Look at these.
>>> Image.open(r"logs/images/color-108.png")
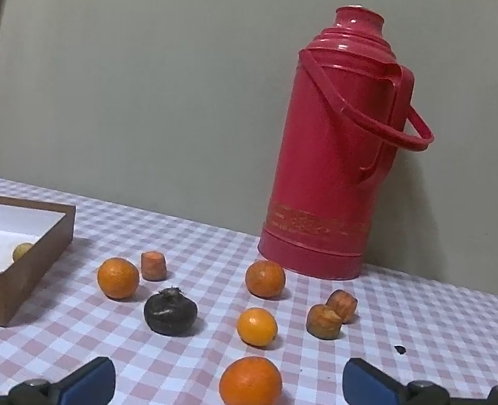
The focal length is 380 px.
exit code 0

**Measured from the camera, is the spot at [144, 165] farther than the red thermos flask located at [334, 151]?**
Yep.

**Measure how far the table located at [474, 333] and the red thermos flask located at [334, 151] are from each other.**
28.9 centimetres.

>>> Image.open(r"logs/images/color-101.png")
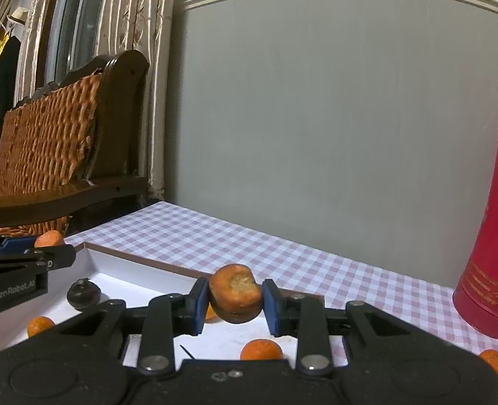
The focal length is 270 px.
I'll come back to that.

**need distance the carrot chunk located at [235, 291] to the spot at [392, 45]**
50.2 centimetres.

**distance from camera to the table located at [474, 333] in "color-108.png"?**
40.5 centimetres.

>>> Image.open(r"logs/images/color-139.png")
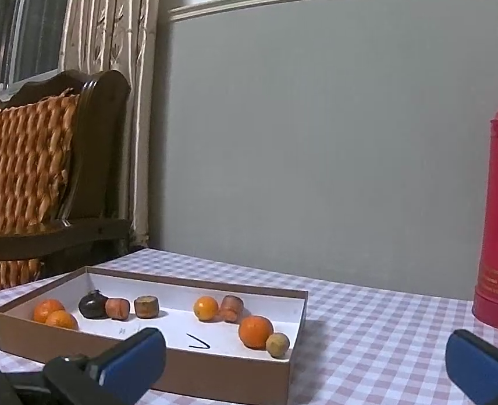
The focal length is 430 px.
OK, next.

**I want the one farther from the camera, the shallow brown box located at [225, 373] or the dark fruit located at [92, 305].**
The dark fruit.

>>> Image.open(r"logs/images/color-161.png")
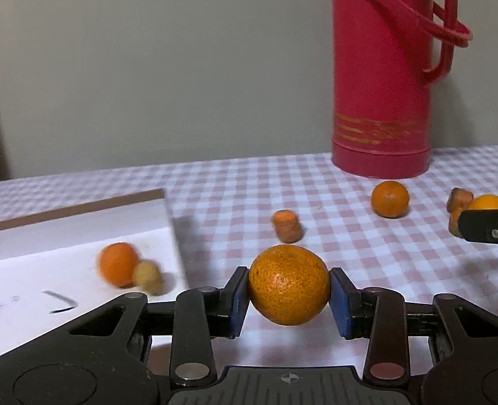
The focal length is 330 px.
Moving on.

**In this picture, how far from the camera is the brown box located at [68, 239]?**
32.4 centimetres.

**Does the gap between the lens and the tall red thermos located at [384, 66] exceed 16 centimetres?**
Yep.

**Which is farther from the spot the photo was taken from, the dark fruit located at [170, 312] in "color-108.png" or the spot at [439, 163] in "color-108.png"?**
The spot at [439, 163] in "color-108.png".

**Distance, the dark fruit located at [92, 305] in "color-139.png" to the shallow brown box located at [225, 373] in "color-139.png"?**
25.0 centimetres.

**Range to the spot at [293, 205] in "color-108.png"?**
50.2 centimetres.

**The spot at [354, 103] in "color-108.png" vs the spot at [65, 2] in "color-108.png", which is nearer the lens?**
The spot at [354, 103] in "color-108.png".

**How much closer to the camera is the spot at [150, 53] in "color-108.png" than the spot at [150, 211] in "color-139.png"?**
37.7 centimetres.

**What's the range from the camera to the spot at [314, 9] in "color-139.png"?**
79.1 centimetres.

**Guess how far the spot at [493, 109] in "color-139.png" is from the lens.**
63.1 centimetres.

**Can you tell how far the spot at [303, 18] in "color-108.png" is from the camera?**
60.1 centimetres.

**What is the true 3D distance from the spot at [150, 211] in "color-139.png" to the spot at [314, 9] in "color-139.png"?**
59.1 centimetres.

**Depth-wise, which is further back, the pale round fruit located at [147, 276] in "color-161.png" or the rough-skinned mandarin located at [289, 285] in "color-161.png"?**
The pale round fruit.

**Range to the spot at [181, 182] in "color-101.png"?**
71.8 centimetres.

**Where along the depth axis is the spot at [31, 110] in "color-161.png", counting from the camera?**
55.9 centimetres.

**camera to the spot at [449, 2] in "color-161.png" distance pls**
29.6 centimetres.

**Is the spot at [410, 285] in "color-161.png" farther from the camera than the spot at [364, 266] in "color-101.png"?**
Nope.

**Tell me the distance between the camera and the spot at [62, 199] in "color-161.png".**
45.6 centimetres.

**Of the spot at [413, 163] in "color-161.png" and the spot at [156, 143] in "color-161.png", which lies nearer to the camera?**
The spot at [413, 163] in "color-161.png".

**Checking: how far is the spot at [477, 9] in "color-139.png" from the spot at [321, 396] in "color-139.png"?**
67.2 centimetres.

